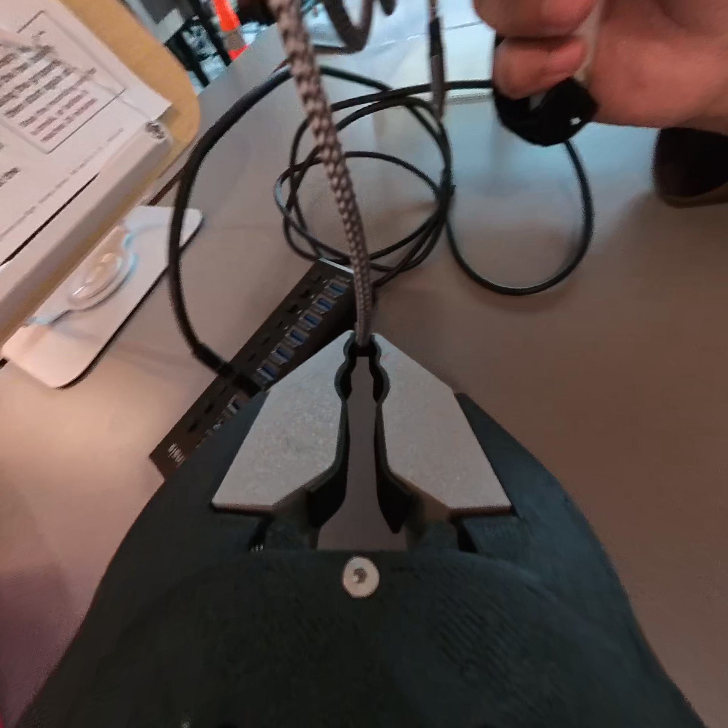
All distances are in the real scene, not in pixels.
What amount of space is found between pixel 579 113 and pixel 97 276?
42.8 centimetres

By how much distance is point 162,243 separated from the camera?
1.089 ft

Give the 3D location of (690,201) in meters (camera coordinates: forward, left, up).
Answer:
(0.176, -0.188, 0.093)

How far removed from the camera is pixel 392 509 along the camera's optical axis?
7.4 cm

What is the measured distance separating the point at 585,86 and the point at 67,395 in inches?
16.26

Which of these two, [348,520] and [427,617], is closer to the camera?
[427,617]

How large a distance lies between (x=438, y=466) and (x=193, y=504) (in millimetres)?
54

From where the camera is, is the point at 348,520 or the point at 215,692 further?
the point at 348,520

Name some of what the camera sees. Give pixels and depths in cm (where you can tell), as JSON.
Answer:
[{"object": "black USB hub", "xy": [252, 378]}, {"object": "white stand", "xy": [114, 190], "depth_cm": 21.8}, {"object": "grey table", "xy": [551, 374], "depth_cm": 15.8}, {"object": "grey-and-black braided USB cable", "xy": [334, 157]}, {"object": "black cable", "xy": [175, 276]}]

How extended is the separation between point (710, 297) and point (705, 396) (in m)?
0.06

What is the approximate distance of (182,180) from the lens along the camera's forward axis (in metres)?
0.13

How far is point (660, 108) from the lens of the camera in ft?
0.45

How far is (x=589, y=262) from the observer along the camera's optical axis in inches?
7.04

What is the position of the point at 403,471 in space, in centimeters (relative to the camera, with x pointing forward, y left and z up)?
(7.1, -0.9, -2.5)

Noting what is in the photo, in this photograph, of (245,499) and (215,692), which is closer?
(215,692)

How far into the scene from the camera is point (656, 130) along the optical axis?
0.680 ft

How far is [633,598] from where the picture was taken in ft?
0.37

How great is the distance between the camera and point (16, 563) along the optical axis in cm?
20.5
